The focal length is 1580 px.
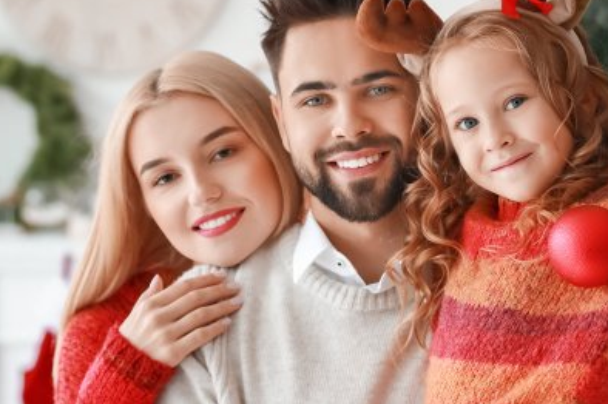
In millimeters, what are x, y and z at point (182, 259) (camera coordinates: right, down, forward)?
(-151, 72, 1961)

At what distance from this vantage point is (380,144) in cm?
168

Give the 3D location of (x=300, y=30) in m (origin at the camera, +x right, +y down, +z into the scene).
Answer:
(0.00, -0.19, 1.71)

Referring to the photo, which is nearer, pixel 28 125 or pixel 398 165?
pixel 398 165

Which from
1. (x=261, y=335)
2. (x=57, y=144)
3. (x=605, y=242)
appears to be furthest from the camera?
(x=57, y=144)

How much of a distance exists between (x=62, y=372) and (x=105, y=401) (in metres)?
0.18

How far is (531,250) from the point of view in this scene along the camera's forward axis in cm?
154

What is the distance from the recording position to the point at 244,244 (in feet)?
5.92

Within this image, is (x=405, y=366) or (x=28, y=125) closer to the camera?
(x=405, y=366)

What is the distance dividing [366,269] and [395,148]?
15 cm

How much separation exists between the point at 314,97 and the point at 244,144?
167 mm

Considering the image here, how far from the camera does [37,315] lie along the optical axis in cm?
427

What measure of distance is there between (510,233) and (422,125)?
17 cm

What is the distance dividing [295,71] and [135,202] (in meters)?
0.31

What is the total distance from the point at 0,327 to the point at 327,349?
8.91 ft

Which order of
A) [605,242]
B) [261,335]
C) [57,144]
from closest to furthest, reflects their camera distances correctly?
[605,242] < [261,335] < [57,144]

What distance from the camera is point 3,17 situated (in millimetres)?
4444

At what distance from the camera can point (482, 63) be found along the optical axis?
154cm

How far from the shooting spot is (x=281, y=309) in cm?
173

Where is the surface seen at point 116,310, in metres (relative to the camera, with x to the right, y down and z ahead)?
(-0.22, 0.13, 1.88)

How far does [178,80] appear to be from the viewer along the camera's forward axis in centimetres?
183

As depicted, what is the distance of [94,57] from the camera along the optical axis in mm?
4402

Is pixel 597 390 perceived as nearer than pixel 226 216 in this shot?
Yes
